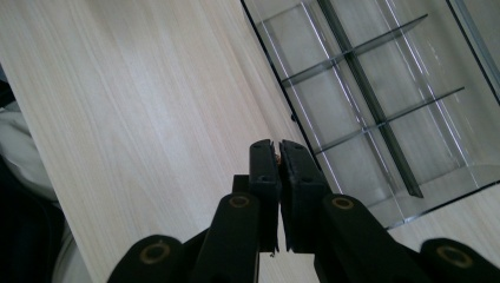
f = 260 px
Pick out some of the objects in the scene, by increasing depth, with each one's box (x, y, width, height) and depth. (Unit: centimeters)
1. clear plastic divided tray: [242, 0, 258, 226]; 20.7 cm
2. white cloth: [0, 103, 92, 180]; 30.7 cm

